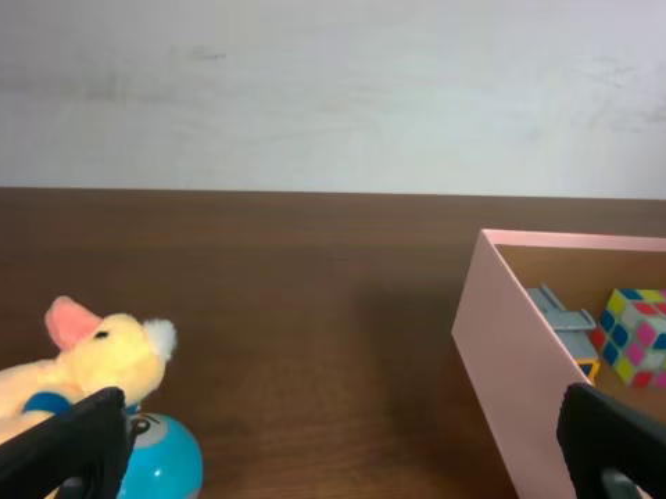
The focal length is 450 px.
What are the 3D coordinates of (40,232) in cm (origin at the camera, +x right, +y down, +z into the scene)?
(-31.0, -1.8, 48.6)

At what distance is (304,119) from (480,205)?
0.279 meters

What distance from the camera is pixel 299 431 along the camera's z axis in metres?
0.295

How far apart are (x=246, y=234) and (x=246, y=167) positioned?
0.132 m

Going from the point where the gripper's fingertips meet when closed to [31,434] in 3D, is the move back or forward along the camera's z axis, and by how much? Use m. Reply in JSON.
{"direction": "back", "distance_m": 0.022}

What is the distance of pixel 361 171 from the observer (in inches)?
24.89

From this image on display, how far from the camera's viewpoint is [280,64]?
0.550 metres

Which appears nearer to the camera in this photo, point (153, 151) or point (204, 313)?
point (204, 313)

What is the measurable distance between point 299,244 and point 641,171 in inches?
22.79

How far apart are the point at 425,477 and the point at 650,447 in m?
0.233

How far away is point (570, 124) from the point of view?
2.105ft

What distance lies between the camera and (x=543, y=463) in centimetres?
24.1

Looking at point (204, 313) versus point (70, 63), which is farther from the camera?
point (70, 63)

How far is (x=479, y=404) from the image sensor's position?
326 mm

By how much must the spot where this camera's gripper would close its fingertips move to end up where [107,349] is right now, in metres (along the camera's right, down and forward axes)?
(-0.121, 0.019, 0.145)

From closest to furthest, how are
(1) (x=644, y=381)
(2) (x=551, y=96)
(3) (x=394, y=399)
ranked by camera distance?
(3) (x=394, y=399) → (1) (x=644, y=381) → (2) (x=551, y=96)

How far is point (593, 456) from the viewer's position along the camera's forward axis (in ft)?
0.269

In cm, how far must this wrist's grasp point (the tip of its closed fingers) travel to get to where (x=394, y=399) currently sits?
24.5

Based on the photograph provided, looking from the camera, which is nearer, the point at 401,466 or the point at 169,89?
the point at 401,466

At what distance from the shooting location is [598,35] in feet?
1.919

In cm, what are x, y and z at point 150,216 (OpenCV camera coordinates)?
(-21.4, -3.8, 53.6)

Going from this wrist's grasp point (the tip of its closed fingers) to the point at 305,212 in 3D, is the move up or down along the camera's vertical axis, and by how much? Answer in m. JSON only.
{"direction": "up", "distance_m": 0.081}

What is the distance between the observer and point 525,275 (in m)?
0.351

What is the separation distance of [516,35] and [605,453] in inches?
24.14

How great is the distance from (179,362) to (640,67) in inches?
27.63

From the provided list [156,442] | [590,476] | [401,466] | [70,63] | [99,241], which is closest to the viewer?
[590,476]

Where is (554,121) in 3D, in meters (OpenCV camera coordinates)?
(0.319, -0.185, 0.635)
